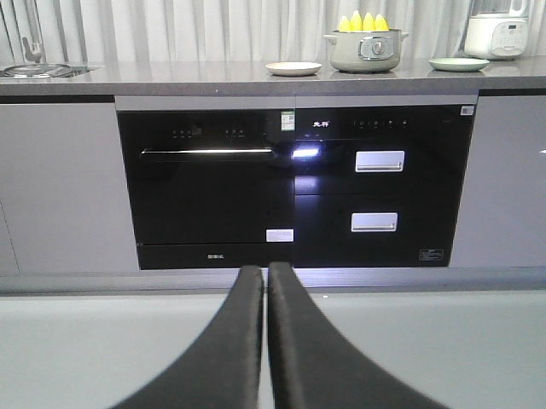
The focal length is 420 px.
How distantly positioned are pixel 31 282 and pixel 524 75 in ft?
6.130

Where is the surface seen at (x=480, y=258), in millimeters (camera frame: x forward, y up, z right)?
(1588, -265, 812)

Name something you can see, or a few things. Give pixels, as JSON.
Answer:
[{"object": "counter", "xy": [171, 77]}]

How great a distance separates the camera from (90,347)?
54.13 inches

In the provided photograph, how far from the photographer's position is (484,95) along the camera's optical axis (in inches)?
53.07

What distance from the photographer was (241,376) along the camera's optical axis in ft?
0.219

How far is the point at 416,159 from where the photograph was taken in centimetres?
143.9

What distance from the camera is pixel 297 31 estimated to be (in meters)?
1.864

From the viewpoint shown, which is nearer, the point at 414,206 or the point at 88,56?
the point at 414,206

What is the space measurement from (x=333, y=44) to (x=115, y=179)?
34.75 inches

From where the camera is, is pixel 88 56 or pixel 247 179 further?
pixel 88 56

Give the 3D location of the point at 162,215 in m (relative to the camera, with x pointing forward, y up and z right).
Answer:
(1.509, -0.099, -0.356)

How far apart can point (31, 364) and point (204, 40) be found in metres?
1.406

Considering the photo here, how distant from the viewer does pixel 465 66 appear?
55.10 inches

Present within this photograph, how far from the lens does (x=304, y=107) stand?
1.368 m

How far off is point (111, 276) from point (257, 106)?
2.808 ft

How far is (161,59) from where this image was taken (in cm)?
192.3
